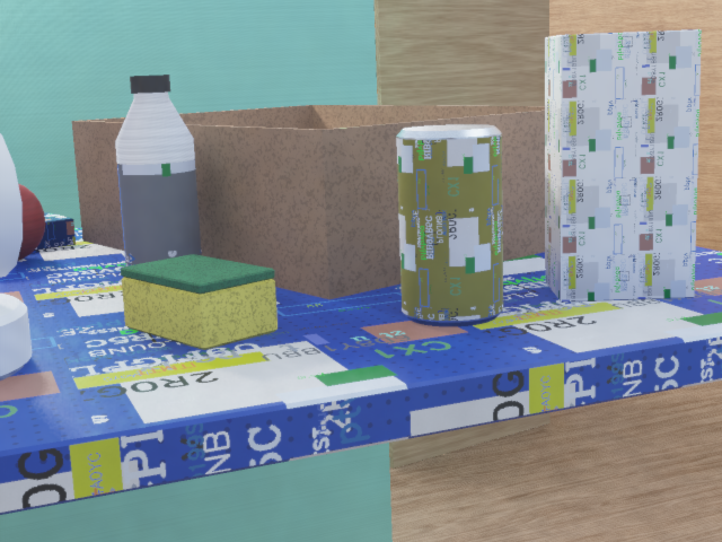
Camera distance of the box @ (622, 164)? Roughly is fine. Tell me briefly. 26 inches.
Between the bottle @ (157, 176) and the sponge @ (200, 300), how far is it? Roughly is fine. Tell me briefly. My estimate is 8 inches.
Given the spot at pixel (313, 114) and the sponge @ (200, 300), return the one farther from the camera. Tell me briefly. The spot at pixel (313, 114), it's more distant.
How far away from the viewer does the can @ (450, 224) sit? Roughly is fine. Tell me briefly. Close to 24 inches.
More than 10 inches between the camera and the bottle @ (157, 176)? (Y/N) Y
Which is at less depth: the spot at pixel (508, 27) or the spot at pixel (71, 247)? Tell me briefly. The nearer one is the spot at pixel (71, 247).
